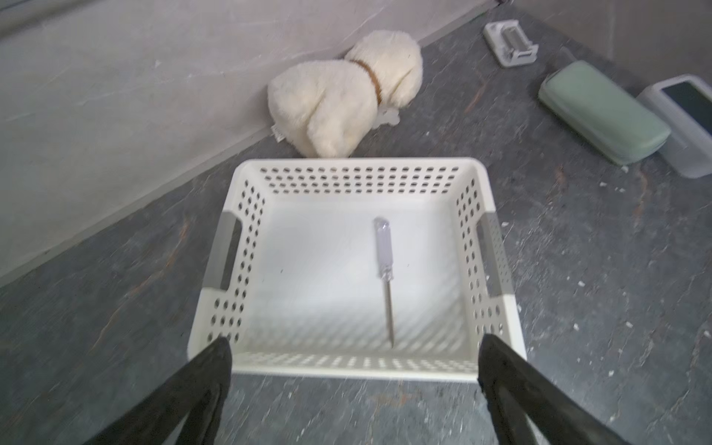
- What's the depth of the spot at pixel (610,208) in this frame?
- About 34.0 cm
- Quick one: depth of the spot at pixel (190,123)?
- About 36.3 cm
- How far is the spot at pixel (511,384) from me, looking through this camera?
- About 7.7 cm
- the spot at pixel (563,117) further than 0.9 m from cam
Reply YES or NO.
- NO
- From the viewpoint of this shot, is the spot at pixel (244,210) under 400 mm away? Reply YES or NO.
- YES
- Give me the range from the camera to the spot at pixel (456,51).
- About 49.4 cm
